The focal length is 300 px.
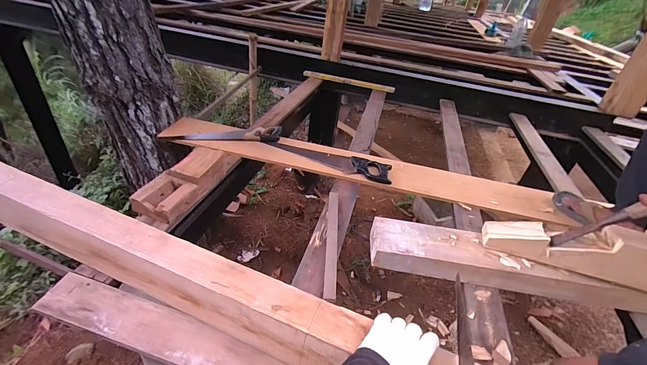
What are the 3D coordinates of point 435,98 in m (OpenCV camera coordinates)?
(0.819, -0.610, 2.194)

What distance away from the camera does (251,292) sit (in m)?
0.562

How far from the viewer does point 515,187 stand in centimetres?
123.1

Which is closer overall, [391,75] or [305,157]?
[305,157]

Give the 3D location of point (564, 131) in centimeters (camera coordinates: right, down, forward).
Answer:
(165.5, -35.0, 206.9)

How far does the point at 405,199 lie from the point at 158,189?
1986mm

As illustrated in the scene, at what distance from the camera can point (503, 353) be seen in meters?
0.636

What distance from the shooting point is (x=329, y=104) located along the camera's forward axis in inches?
94.36

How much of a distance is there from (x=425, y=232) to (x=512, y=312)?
1292 millimetres

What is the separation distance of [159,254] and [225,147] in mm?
665

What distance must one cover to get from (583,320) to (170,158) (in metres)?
2.367

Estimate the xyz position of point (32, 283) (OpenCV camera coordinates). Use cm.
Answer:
(-166.1, 57.4, 171.8)

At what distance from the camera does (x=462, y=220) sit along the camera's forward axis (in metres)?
1.017

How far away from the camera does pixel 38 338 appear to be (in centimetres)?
147.7

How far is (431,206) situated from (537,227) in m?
1.350

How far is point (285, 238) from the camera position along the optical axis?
204.4 cm

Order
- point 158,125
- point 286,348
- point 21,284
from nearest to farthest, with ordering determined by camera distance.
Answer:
point 286,348 → point 158,125 → point 21,284

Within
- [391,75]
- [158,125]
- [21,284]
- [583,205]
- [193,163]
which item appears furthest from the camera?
[391,75]

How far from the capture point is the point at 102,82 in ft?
3.623

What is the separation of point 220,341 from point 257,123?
100.7cm

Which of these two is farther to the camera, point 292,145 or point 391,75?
point 391,75

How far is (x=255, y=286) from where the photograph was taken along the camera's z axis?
0.576 m

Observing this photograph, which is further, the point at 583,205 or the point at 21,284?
the point at 21,284
